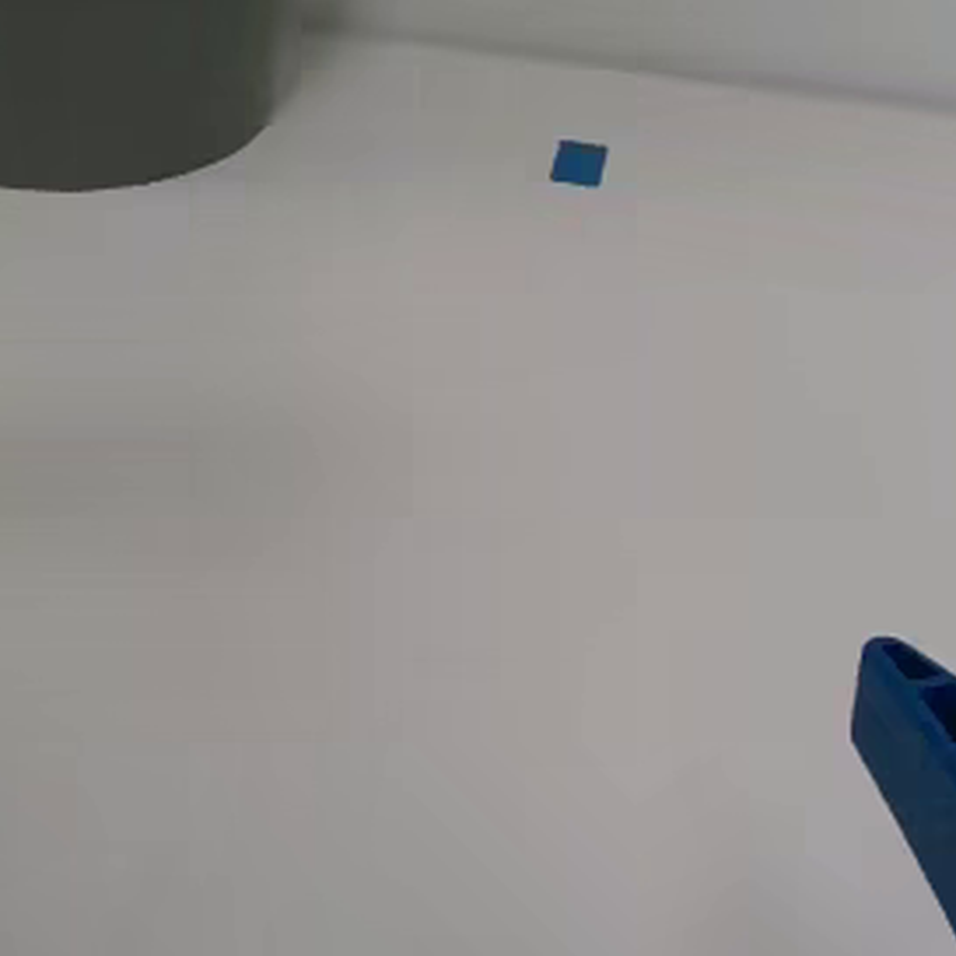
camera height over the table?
The lens's height over the table is 221 mm.
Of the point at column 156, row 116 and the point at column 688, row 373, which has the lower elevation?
The one that's lower is the point at column 688, row 373.
